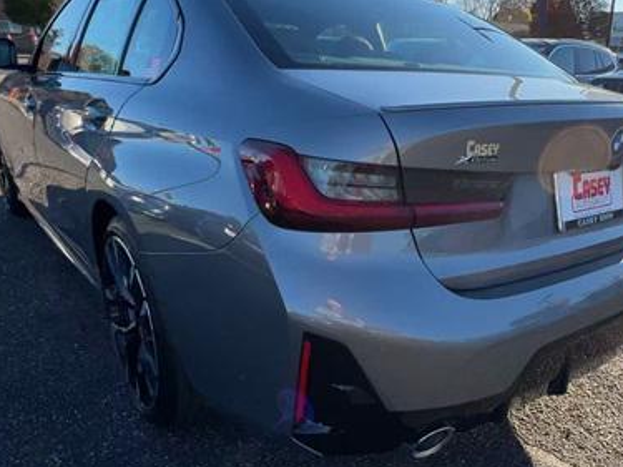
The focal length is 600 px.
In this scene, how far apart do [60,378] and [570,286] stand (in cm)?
213

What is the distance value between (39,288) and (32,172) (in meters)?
0.68

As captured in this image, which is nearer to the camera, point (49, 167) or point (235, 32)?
point (235, 32)

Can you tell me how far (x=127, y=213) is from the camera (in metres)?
2.13

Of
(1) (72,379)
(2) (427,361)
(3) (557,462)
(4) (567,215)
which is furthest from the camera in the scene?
(1) (72,379)

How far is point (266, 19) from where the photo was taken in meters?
2.06

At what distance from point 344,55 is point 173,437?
153 cm

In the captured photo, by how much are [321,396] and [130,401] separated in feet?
4.27

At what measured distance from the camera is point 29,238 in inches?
174

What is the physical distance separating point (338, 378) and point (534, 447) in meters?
1.20

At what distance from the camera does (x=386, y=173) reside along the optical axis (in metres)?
1.46

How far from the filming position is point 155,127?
200 centimetres

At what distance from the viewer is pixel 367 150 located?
1.45m

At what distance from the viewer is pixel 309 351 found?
1472mm

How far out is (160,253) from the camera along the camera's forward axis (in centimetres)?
195

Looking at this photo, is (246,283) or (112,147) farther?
(112,147)

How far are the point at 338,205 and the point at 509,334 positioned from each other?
55 centimetres

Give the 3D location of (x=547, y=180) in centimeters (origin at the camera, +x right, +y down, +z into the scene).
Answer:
(67, -15, 170)

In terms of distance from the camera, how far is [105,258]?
255 centimetres

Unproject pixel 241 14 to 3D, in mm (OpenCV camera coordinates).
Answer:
(-231, -729, 2023)

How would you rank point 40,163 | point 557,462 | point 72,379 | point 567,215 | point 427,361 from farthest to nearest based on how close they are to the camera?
point 40,163 → point 72,379 → point 557,462 → point 567,215 → point 427,361

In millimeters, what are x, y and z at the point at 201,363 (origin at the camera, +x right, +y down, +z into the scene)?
(-338, 402, 1870)
